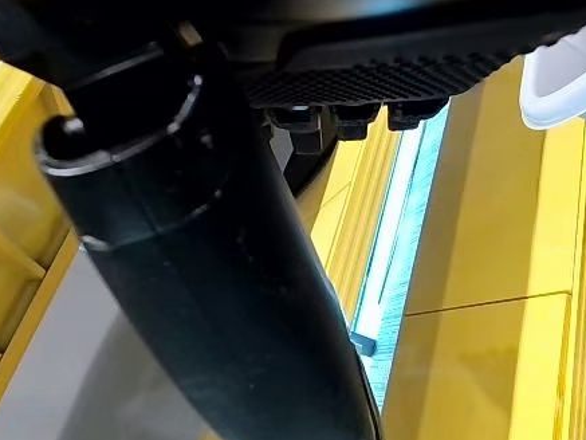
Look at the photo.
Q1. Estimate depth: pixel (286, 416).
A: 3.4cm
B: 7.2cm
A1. B

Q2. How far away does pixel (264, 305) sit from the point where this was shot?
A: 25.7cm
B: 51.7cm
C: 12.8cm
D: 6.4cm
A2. D

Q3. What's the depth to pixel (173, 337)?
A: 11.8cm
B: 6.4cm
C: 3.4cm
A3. B

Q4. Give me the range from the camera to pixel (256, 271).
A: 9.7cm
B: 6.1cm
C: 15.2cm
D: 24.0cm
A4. B

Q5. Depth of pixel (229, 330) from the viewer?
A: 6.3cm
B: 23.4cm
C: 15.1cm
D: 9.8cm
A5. A

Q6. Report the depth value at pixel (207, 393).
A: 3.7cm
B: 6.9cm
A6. B

